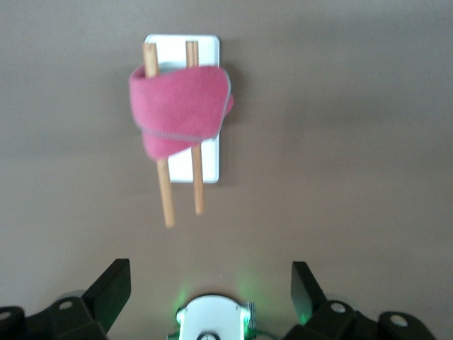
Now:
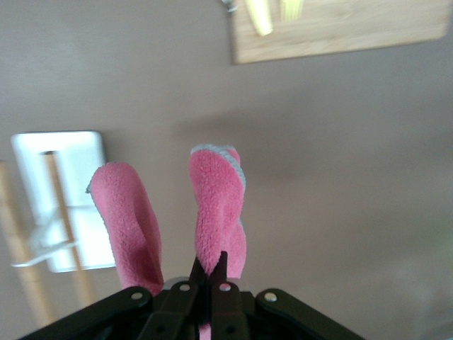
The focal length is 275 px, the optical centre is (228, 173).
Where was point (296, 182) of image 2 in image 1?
[412, 131]
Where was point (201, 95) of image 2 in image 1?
[344, 17]
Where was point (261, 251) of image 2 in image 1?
[354, 199]
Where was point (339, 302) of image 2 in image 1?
[415, 269]
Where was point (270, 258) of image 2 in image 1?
[361, 207]
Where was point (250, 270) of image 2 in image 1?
[337, 216]
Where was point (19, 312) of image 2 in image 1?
[125, 211]
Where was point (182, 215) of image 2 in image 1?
[288, 146]
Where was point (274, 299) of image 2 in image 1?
on the gripper
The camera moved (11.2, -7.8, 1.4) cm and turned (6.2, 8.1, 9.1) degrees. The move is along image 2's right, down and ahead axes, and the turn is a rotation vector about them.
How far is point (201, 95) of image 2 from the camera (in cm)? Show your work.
Match in image 1: (344, 17)
Lens distortion: small
With the camera's turn undone = (344, 17) rotated by (-6.2, -8.1, -9.1) degrees = (275, 48)
Shift in x = 275 - 201 = 74 px
Pixels from centre = 275 - 228 = 47 px
Depth = (focal length * move right - pixels from centre * move ahead) / shift = (275 * 11.2 - 47 * 1.4) / 74 = (3080 - 65.8) / 74 = 3014.2 / 74 = 40.7 cm
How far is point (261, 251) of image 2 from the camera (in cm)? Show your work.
Match in image 1: (354, 199)
Lens distortion: small
With the camera's turn undone = (354, 199) rotated by (-6.2, -8.1, -9.1) degrees = (316, 211)
Shift in x = 316 - 261 = 55 px
Pixels from centre = 316 - 228 = 88 px
Depth = (focal length * move right - pixels from centre * move ahead) / shift = (275 * 11.2 - 88 * 1.4) / 55 = (3080 - 123.2) / 55 = 2956.8 / 55 = 53.8 cm
